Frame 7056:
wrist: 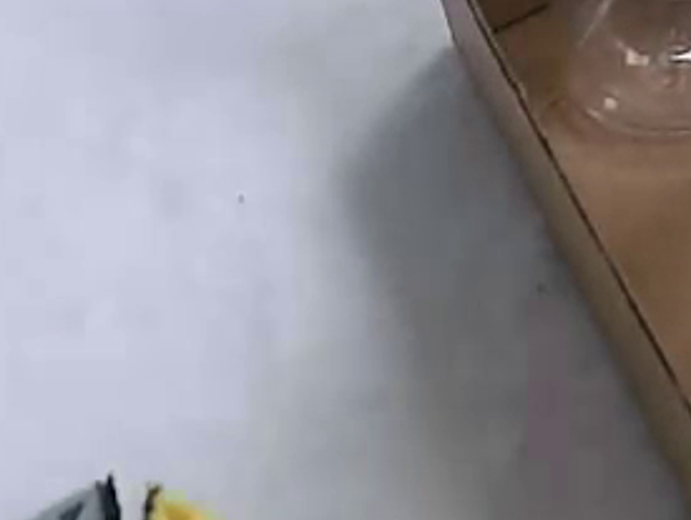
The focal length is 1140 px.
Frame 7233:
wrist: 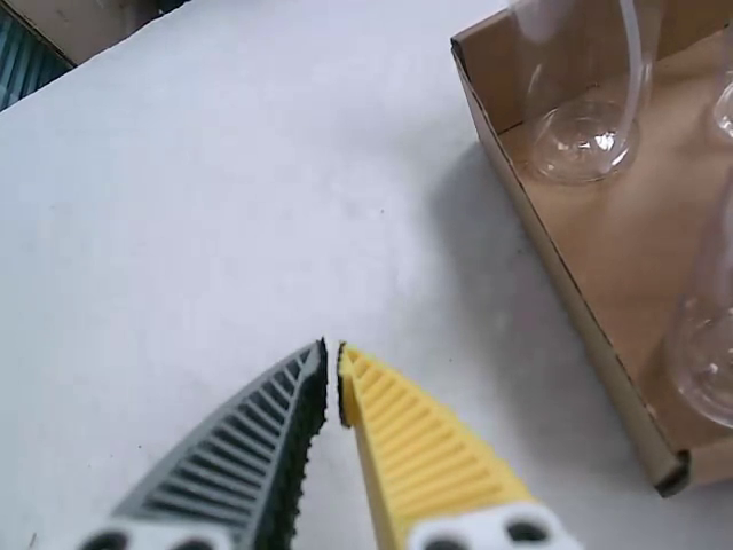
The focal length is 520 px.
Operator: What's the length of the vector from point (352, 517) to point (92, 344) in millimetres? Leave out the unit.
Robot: 161
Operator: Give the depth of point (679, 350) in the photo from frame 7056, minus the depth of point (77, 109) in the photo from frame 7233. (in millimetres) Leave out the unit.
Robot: -155
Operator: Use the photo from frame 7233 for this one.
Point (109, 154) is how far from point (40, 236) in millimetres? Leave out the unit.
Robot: 64
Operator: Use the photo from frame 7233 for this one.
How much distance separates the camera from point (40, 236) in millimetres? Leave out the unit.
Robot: 312
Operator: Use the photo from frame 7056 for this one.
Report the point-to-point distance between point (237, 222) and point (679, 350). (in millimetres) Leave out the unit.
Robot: 86
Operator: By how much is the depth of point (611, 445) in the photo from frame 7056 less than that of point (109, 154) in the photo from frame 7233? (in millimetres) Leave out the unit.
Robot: 127
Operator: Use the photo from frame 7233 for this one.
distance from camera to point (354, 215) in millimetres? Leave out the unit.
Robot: 243
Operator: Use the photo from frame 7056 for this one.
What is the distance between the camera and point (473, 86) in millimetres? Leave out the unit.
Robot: 237
